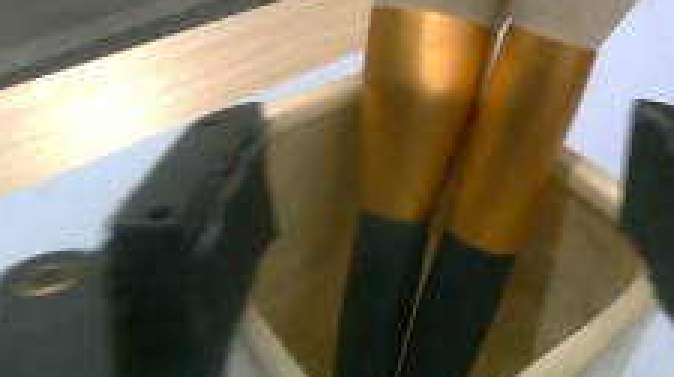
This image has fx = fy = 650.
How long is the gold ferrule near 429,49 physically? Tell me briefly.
Judging from the image, the gold ferrule near 429,49 is about 4.5 cm long.
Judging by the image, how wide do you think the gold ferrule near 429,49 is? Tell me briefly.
A gripper closing on the gold ferrule near 429,49 needs an opening of about 2.3 cm.
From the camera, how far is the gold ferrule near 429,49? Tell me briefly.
The gold ferrule near 429,49 is at a depth of 13.8 cm.
